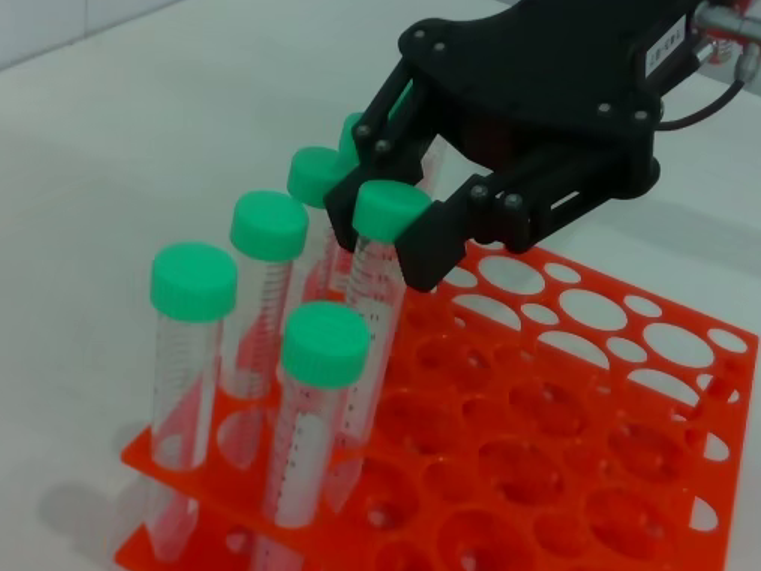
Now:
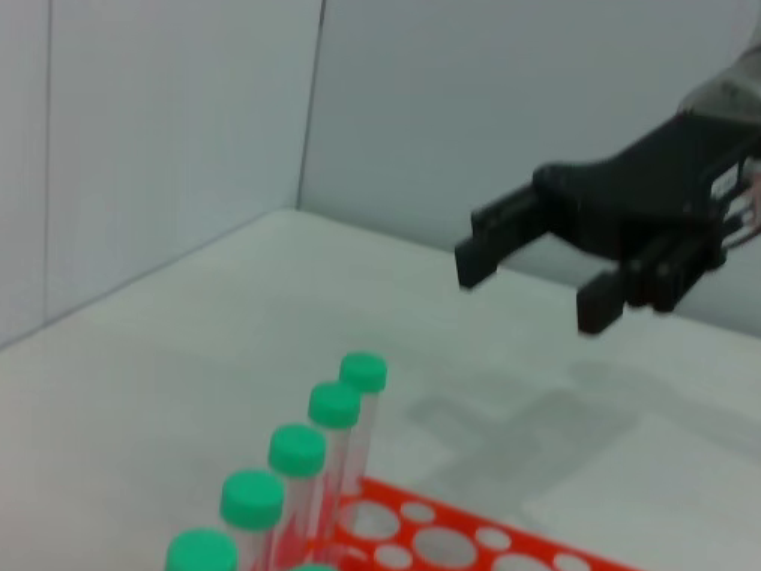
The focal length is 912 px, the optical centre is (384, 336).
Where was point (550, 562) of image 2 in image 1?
[620, 300]
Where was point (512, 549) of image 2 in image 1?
[582, 284]
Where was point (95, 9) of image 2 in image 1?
out of view
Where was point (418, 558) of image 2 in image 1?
[483, 281]
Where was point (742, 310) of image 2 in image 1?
out of view
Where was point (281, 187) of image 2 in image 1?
out of view
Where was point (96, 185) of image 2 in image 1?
out of view
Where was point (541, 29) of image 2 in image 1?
out of view
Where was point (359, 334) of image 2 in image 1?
hidden
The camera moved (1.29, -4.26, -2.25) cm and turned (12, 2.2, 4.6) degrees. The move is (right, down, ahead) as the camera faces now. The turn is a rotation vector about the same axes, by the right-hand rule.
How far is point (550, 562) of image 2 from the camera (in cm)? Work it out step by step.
Match in image 1: (620, 300)
Lens distortion: small
With the camera's turn undone = (620, 300) rotated by (-12, -2.2, -4.6) degrees = (589, 474)
Shift in y = 474 − 562 = -88 px
Pixels from centre = 474 − 336 = 138 px
Depth = (focal length × move down − pixels from centre × move ahead) / shift = (912 × (-4.26) − 138 × (-2.25)) / (-88) = (-3885.12 − (-310.5)) / (-88) = -3574.62 / (-88) = 40.6 cm
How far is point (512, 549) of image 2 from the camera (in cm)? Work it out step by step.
Match in image 1: (582, 284)
Lens distortion: small
With the camera's turn undone = (582, 284) rotated by (-12, -2.2, -4.6) degrees = (550, 461)
Shift in y = 461 − 549 = -88 px
Pixels from centre = 461 − 336 = 125 px
Depth = (focal length × move down − pixels from centre × move ahead) / shift = (912 × (-4.26) − 125 × (-2.25)) / (-88) = (-3885.12 − (-281.25)) / (-88) = -3603.87 / (-88) = 41.0 cm
